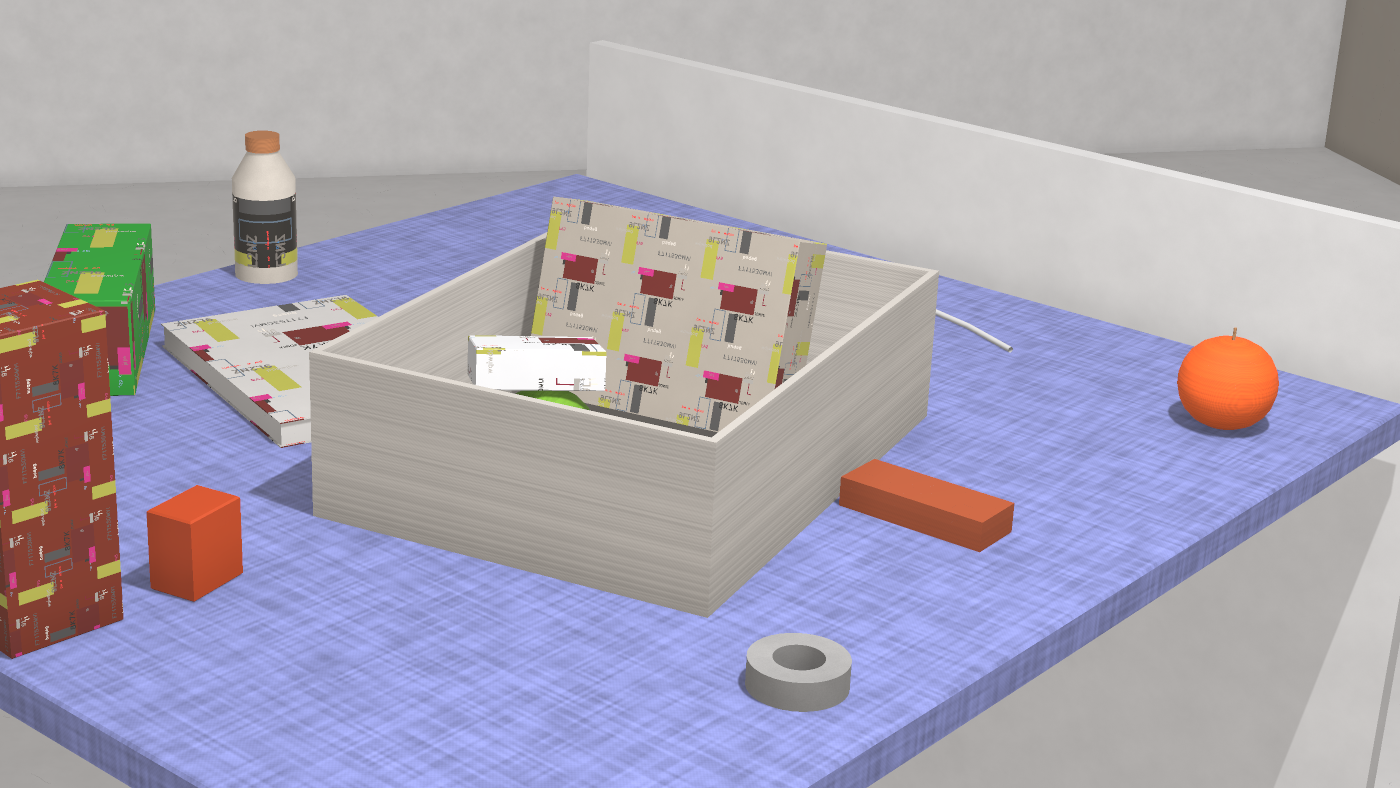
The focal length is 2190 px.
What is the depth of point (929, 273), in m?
1.67
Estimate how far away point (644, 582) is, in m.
1.40
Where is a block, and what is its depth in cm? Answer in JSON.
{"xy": [927, 504], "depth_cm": 150.7}
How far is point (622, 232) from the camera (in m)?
1.65
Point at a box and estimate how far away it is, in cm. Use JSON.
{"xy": [678, 308], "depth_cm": 163.0}
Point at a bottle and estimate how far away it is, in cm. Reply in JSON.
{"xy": [264, 213], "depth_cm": 192.9}
